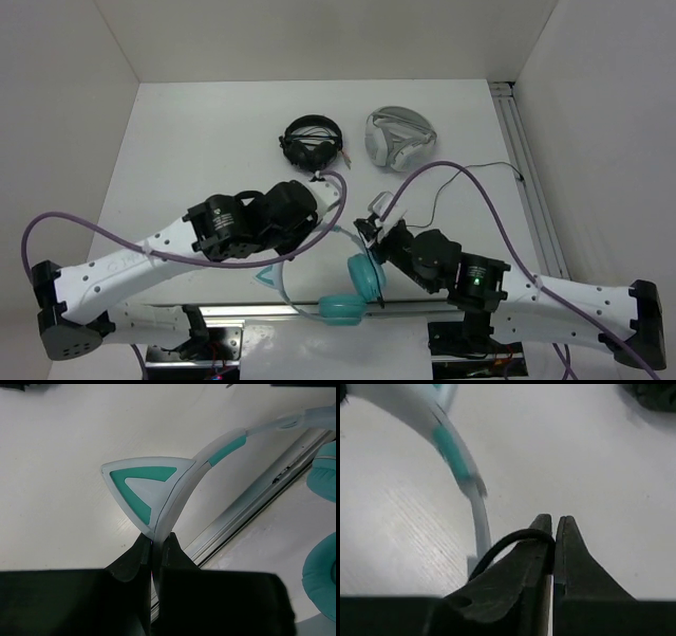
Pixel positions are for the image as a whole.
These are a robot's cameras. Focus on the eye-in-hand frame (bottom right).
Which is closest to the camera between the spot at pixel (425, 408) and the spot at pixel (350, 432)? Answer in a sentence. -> That's the spot at pixel (425, 408).
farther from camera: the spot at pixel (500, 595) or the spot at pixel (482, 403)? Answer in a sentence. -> The spot at pixel (482, 403) is farther.
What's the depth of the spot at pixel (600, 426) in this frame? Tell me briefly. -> Roughly 43.6 centimetres.
